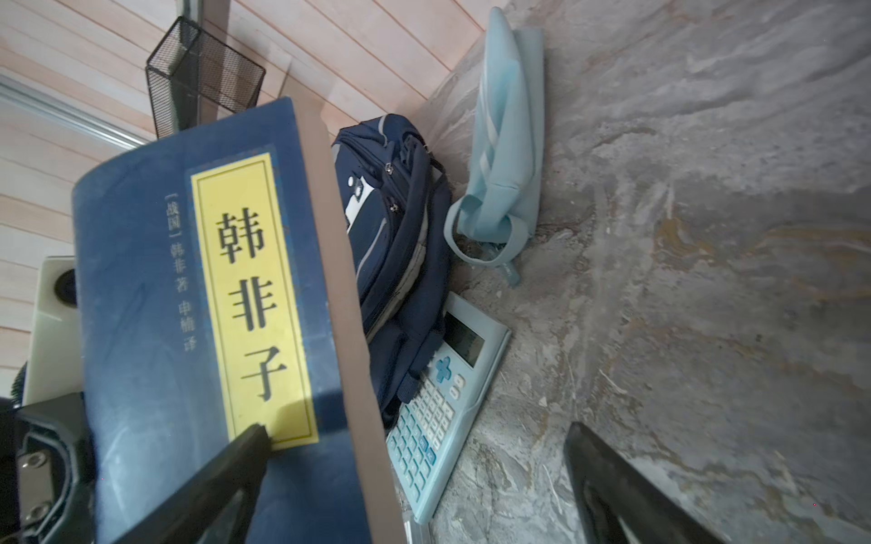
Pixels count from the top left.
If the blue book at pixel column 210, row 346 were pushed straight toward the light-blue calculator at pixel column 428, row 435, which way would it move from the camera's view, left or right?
Right.

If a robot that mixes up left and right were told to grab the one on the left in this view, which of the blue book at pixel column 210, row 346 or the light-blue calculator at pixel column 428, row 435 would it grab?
The light-blue calculator.

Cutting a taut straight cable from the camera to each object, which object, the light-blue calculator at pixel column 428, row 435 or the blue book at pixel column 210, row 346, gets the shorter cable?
The blue book.

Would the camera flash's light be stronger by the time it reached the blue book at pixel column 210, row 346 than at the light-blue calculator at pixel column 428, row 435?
Yes.

